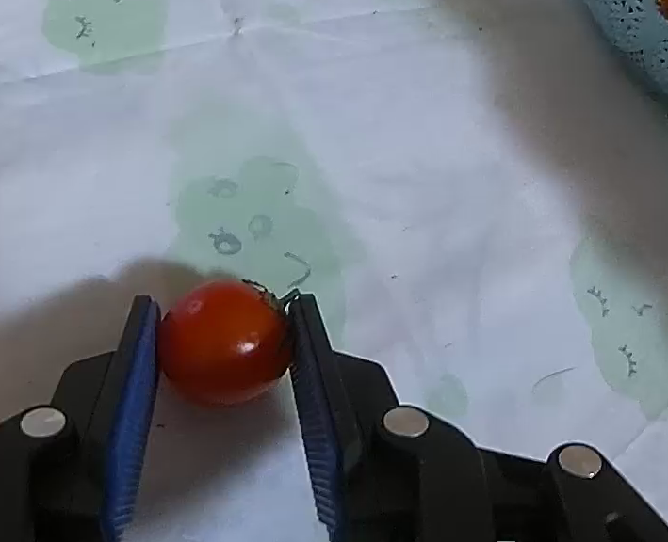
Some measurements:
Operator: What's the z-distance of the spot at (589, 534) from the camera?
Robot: ~6 cm.
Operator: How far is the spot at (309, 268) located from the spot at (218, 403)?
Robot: ~5 cm.
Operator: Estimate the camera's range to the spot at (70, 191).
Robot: ~14 cm.
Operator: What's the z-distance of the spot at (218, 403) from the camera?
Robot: ~11 cm.
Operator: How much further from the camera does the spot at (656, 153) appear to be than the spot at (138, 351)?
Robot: ~12 cm.
